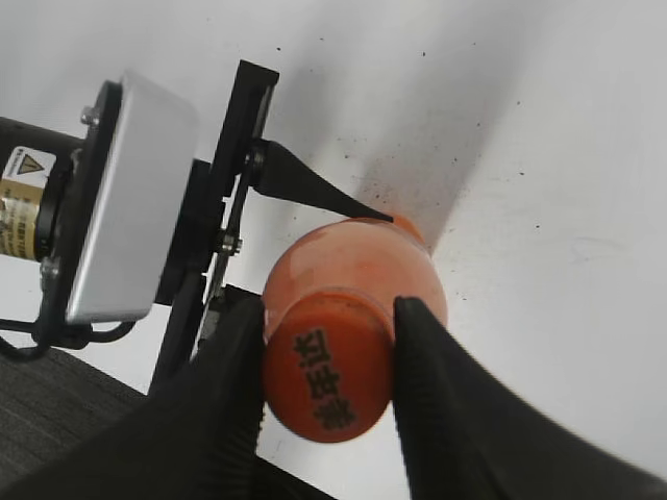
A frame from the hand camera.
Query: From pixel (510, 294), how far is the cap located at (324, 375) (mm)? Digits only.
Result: 259
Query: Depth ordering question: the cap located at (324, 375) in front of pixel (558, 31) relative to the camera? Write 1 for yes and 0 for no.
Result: 1
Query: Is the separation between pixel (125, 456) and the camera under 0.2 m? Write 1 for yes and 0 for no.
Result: 1
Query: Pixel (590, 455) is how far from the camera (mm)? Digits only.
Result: 64
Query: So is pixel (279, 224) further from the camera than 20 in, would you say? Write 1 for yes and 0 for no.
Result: 0
